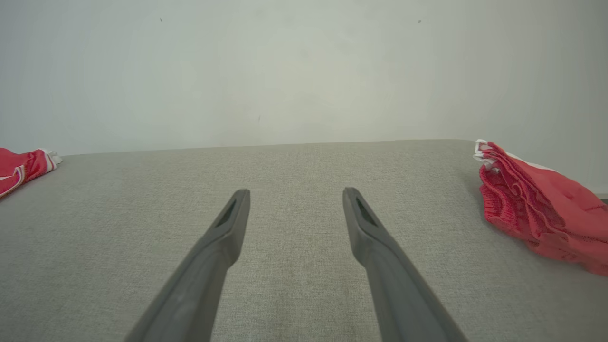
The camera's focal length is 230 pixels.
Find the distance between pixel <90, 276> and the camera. approx. 9.0 in
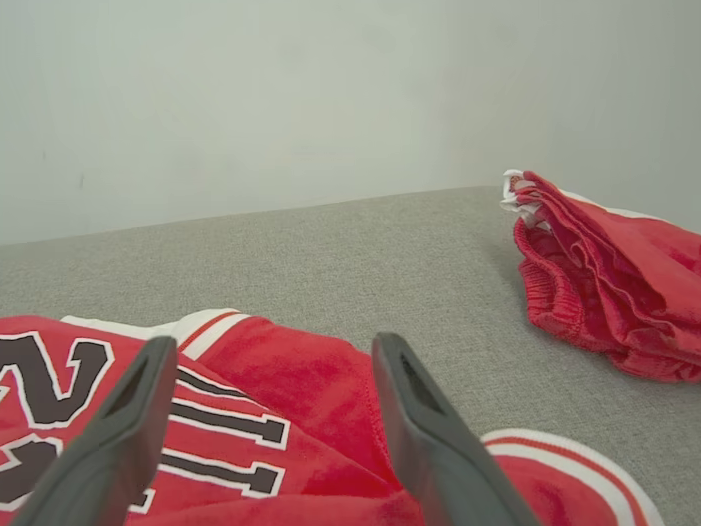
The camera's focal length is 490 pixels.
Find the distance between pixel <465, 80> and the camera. approx. 25.2 in
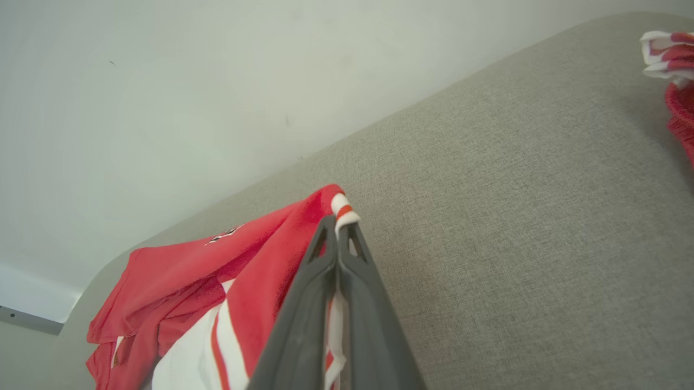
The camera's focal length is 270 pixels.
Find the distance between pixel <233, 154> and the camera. approx. 22.2 in
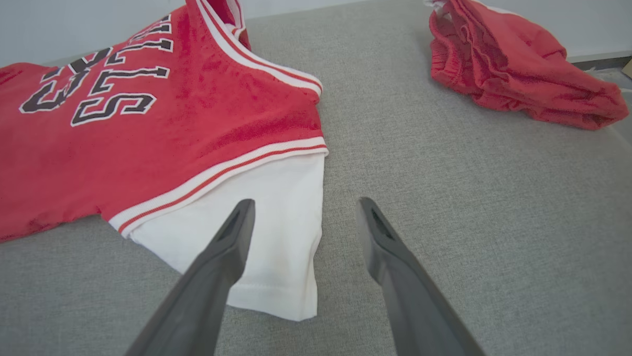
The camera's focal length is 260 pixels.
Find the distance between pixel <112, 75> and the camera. approx. 8.8 in
